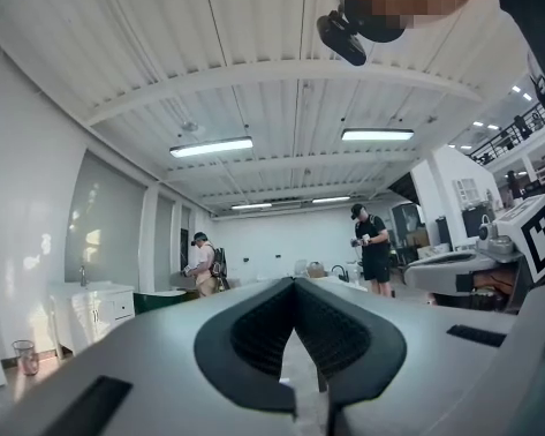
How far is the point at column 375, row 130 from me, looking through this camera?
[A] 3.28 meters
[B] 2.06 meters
B
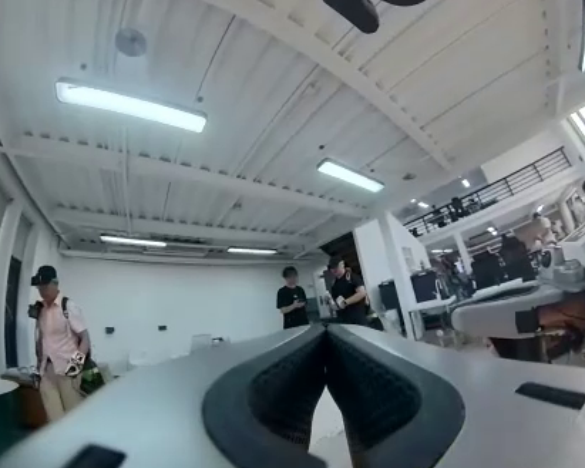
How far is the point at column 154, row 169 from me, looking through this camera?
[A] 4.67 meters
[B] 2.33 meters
B
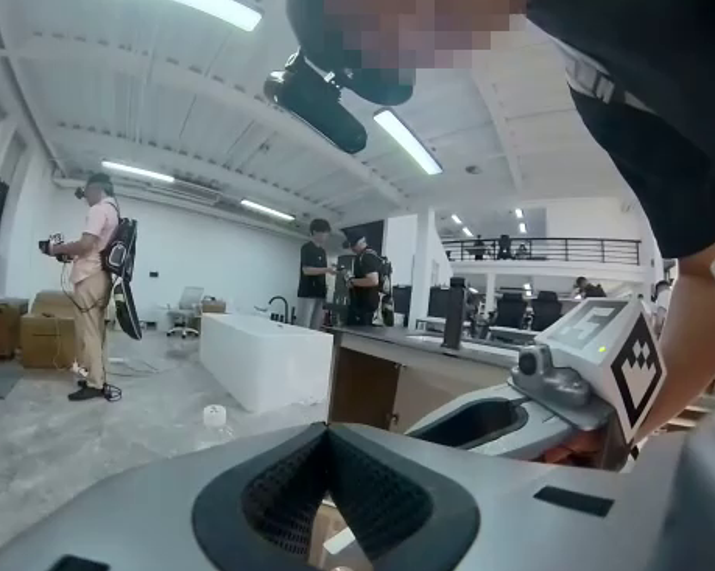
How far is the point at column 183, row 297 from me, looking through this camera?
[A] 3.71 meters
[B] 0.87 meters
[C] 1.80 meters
A
